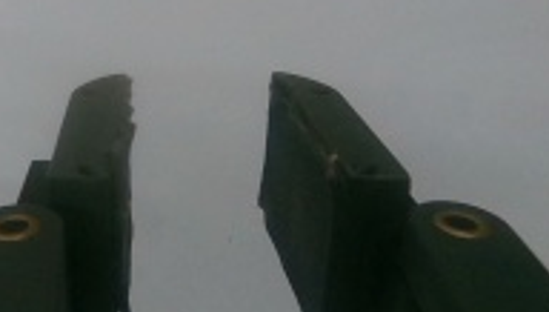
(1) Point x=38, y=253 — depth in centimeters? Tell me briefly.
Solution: About 6.4 cm from the camera.
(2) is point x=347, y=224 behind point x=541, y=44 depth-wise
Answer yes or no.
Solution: No.
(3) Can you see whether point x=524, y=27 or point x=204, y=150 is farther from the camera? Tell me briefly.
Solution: Point x=524, y=27, by depth.
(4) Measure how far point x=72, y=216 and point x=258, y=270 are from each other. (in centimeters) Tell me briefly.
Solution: Looks like 13.1 cm.
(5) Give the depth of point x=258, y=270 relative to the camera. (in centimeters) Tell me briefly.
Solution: About 20.0 cm from the camera.
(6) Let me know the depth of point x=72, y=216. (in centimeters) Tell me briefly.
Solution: About 7.4 cm from the camera.
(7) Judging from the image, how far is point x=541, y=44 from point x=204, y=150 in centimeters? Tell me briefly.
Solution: ~13.5 cm
